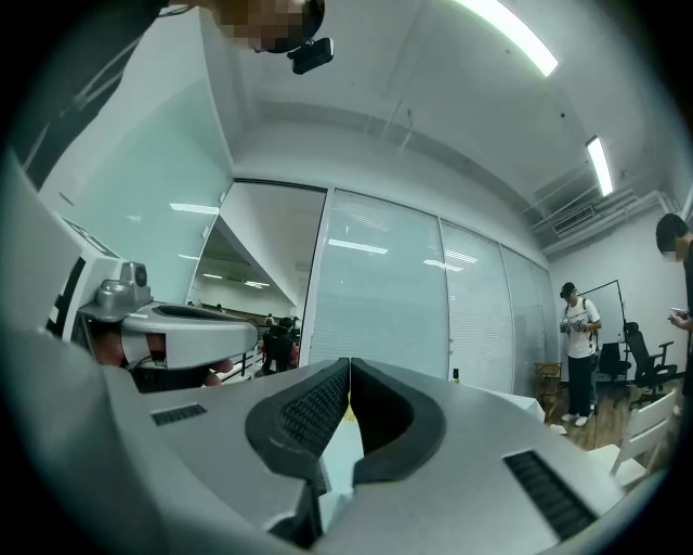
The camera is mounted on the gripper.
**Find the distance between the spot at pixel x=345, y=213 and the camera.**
1.246 m.

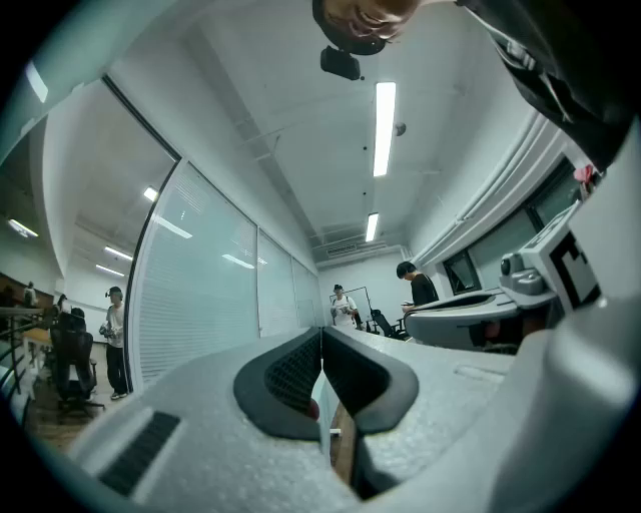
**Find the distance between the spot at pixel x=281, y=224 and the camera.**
2.439 m.

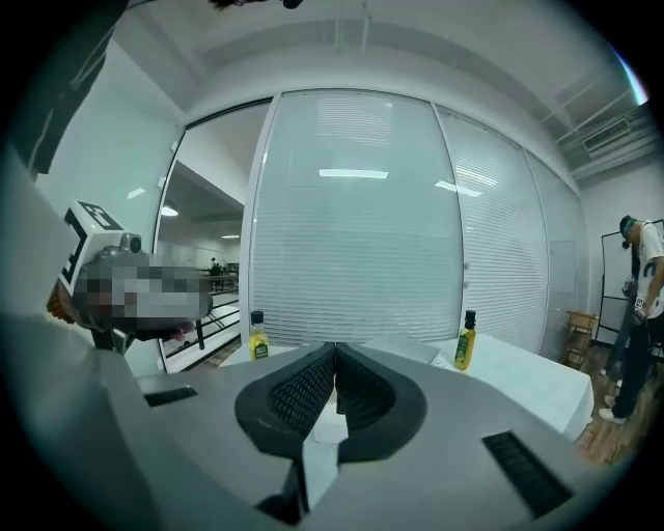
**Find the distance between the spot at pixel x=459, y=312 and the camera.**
0.641 m.

